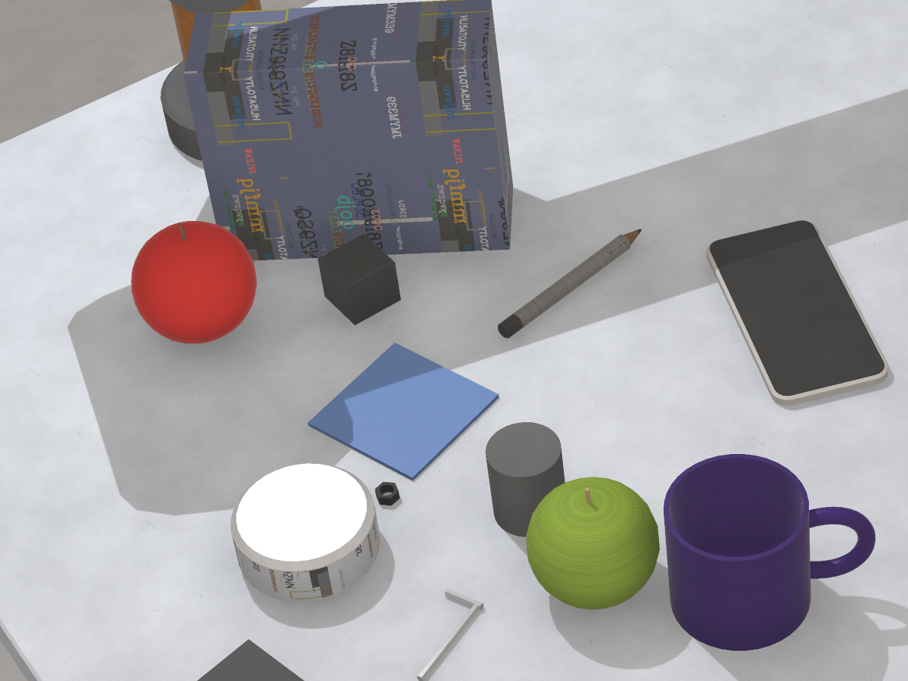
| 3D dist the nut at (x=387, y=489) to the phone at (x=796, y=313) | 0.28m |
| range the box at (x=353, y=127) to the mug at (x=742, y=525) | 0.37m |
| the phone at (x=796, y=313) distance to camera | 1.73m |
| distance between the spot at pixel (x=161, y=94) and the spot at pixel (x=430, y=153) | 0.25m |
| estimated depth of the nut at (x=387, y=489) | 1.67m |
